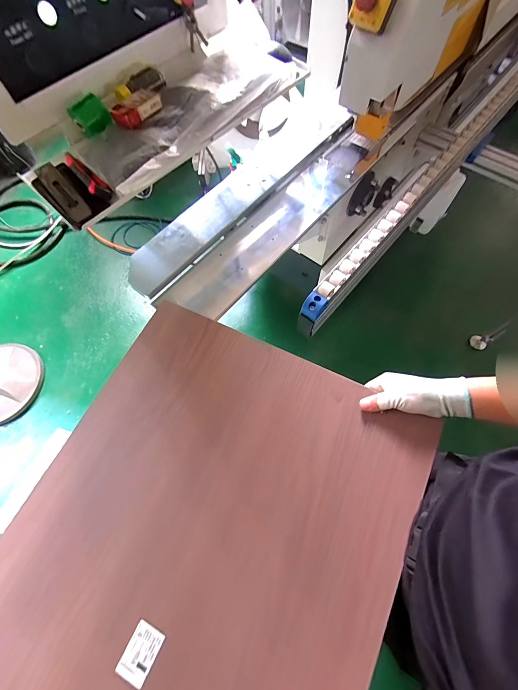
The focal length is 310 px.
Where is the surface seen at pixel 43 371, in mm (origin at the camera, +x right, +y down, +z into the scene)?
(-1205, 150, 1724)

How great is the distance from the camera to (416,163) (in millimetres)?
1234

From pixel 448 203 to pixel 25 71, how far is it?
1.80 meters

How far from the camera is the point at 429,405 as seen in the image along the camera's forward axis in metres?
0.48

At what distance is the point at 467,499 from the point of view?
1.191 ft

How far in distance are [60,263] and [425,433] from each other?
2358mm

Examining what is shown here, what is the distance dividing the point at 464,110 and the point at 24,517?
231.5 centimetres

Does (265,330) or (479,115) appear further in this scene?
(265,330)

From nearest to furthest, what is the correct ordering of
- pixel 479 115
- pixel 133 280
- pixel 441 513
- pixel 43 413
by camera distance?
pixel 441 513 → pixel 133 280 → pixel 479 115 → pixel 43 413

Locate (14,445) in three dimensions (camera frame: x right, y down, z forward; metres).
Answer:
(-1.224, 0.502, 1.543)

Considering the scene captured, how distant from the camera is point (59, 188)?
577 millimetres

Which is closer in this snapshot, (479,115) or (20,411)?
(479,115)

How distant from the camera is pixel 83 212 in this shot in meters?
0.55

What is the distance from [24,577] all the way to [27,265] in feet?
7.13

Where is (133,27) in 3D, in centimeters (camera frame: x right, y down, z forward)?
(-25.7, -65.3, 63.3)

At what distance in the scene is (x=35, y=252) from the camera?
2.23 metres

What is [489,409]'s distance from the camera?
0.45 m

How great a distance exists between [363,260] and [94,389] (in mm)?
1493

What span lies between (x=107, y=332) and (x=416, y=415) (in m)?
1.74

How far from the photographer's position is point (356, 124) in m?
0.85

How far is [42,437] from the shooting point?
154.3cm

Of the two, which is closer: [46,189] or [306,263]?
[46,189]

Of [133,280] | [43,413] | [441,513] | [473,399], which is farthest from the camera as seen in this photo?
[43,413]
